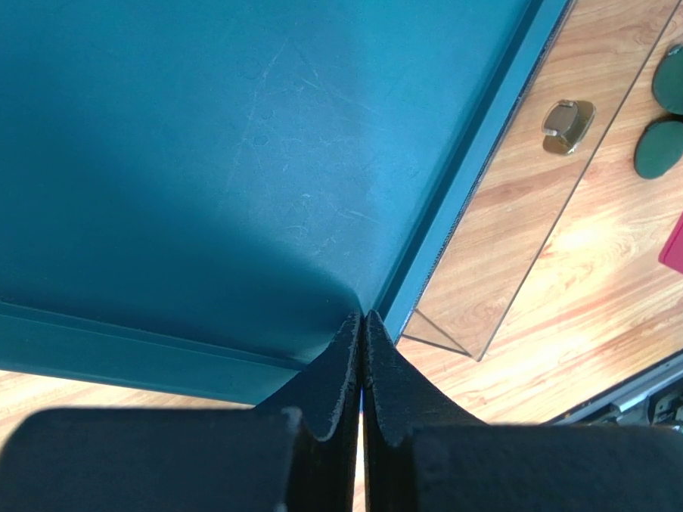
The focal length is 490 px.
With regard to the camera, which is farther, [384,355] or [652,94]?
[652,94]

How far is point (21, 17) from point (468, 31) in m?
0.098

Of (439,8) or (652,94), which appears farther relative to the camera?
(652,94)

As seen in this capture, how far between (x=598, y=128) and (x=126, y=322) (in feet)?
1.230

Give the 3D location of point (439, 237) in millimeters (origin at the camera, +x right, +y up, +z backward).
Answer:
(29, 5, -142)

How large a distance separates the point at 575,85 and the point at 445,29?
0.902 feet

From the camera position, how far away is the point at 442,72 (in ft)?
0.414

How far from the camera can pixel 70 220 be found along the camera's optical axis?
105 mm

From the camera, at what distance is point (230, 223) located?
0.388ft

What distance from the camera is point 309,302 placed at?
13.6 cm

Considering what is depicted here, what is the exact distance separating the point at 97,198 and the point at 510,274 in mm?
349

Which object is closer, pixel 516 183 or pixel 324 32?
pixel 324 32

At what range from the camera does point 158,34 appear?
0.323 feet

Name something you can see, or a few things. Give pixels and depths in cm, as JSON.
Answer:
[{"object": "teal box", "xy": [155, 128], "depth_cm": 10.4}]

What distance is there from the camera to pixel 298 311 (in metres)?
0.135

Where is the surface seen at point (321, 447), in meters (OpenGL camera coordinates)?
(-0.002, -0.017, -0.042)

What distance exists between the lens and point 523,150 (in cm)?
35.1

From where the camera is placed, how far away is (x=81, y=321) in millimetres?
113
